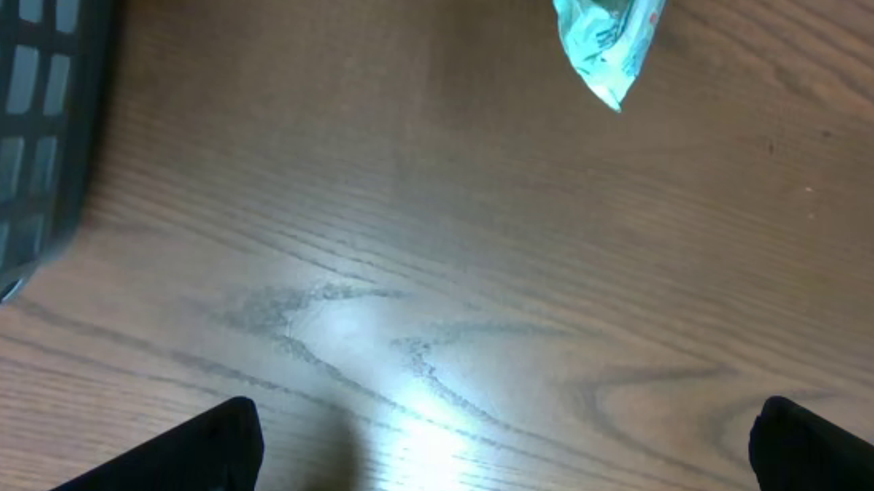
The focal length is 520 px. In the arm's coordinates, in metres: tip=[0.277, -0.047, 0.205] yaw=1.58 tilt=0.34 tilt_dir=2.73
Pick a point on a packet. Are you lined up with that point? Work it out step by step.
Packet: at (612, 8)
Spot straight below the gripper: (450, 246)
Offset right in the picture ≈ 0.082 m
Offset up in the picture ≈ 0.129 m
Picture right, in the arm's axes = (cos(yaw), sin(yaw)) = (cos(1.58), sin(1.58)) = (-0.009, 1.000)
Picture up, in the arm's axes = (-sin(yaw), cos(yaw)) = (-1.000, -0.009)
Move = offset right · picture right + offset up · picture up = 0.082 · (-0.009, 1.000) + 0.129 · (-1.000, -0.009) = (-0.130, 0.081) m
New position = tip + move = (0.277, -0.047) + (-0.130, 0.081) = (0.147, 0.034) m
Length of the move = √((-0.130)² + 0.081²) = 0.153 m
Lined up (within 0.02 m)? 0.153 ≥ 0.02, so no
